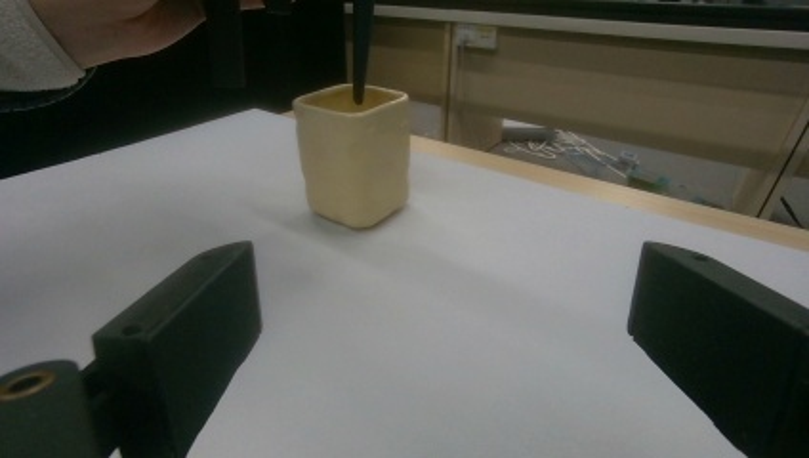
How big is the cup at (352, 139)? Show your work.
Real span ~ 13.9 cm
Endpoints: (349, 84), (358, 227)
Span in pixels = sqrt((358 - 349)**2 + (227 - 84)**2) = 143 px
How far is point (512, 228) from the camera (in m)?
0.385
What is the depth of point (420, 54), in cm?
180.2
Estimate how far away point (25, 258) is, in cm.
35.2
